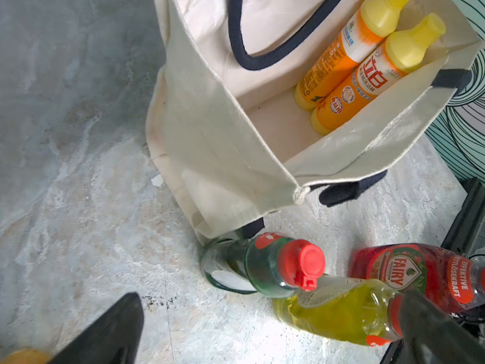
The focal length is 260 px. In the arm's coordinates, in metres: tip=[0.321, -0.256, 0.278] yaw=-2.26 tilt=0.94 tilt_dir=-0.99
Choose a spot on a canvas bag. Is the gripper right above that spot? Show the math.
Canvas bag: at (240, 155)
Going straight down, the gripper lands at: (190, 283)
Offset right in the picture ≈ -0.002 m
Offset up in the picture ≈ 0.070 m
Picture right, in the arm's axes = (cos(yaw), sin(yaw)) = (cos(-2.26), sin(-2.26)) = (-0.636, -0.772)
Picture up, in the arm's axes = (-sin(yaw), cos(yaw)) = (0.772, -0.636)
Move = offset right × picture right + offset up × picture up = -0.002 × (-0.636, -0.772) + 0.070 × (0.772, -0.636) = (0.055, -0.043) m
New position = tip + move = (0.321, -0.256) + (0.055, -0.043) = (0.376, -0.299) m
Distance to move = √(0.055² + (-0.043)²) = 0.070 m
Lined up (within 0.02 m)? 0.070 ≥ 0.02, so no
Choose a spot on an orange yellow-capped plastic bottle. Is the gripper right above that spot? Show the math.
Orange yellow-capped plastic bottle: at (373, 22)
Going straight down, the gripper lands at: (190, 283)
Offset right in the picture ≈ 0.175 m
Offset up in the picture ≈ 0.286 m
Picture right, in the arm's axes = (cos(yaw), sin(yaw)) = (cos(-2.26), sin(-2.26)) = (-0.636, -0.772)
Picture up, in the arm's axes = (-sin(yaw), cos(yaw)) = (0.772, -0.636)
Move = offset right × picture right + offset up × picture up = 0.175 × (-0.636, -0.772) + 0.286 × (0.772, -0.636) = (0.109, -0.317) m
New position = tip + move = (0.321, -0.256) + (0.109, -0.317) = (0.430, -0.573) m
Distance to move = √(0.109² + (-0.317)²) = 0.335 m
Lined up (within 0.02 m)? 0.335 ≥ 0.02, so no
